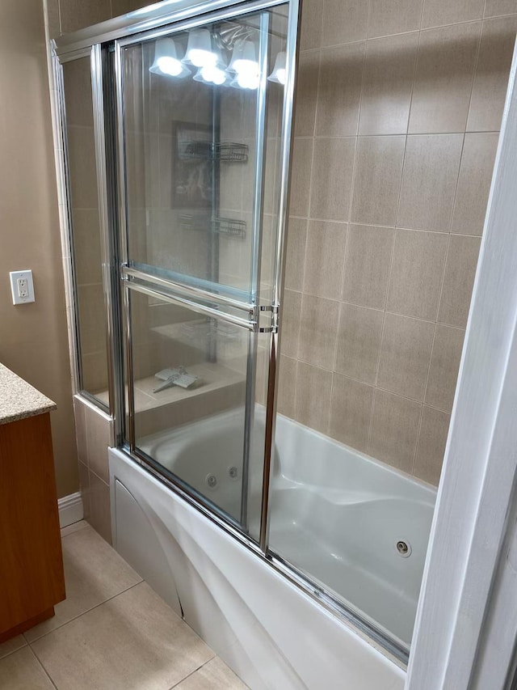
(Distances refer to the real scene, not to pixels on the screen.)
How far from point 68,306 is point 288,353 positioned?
37.4 inches

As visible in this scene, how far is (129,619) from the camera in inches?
75.0

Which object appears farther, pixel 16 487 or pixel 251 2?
pixel 16 487

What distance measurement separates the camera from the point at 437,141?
62.9 inches

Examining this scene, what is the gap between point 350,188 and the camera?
185 cm

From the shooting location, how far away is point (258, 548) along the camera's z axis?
1.50 m

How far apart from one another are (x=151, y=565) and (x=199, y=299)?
1.11 metres

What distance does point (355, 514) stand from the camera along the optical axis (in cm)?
205

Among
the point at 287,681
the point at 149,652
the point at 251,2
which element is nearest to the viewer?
the point at 251,2

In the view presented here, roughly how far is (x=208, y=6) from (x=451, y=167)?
835 millimetres

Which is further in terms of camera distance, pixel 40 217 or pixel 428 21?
pixel 40 217

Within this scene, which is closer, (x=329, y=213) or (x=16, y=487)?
(x=16, y=487)

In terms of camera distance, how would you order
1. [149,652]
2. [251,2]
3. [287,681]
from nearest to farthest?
[251,2] < [287,681] < [149,652]

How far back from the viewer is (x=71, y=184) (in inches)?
78.2

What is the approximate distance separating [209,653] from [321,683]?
0.56 meters

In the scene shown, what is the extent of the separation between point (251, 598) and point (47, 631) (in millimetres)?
867

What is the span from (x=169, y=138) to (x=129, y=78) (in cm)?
24

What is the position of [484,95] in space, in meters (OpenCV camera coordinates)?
(0.65, -0.71, 1.48)

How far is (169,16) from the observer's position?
1.39m

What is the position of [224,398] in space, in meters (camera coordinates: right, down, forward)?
(-0.11, 0.17, 1.67)

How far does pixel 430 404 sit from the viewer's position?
1777 mm

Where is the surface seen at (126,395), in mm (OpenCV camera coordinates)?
(-518, 200, 2016)

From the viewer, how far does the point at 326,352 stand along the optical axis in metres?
2.08
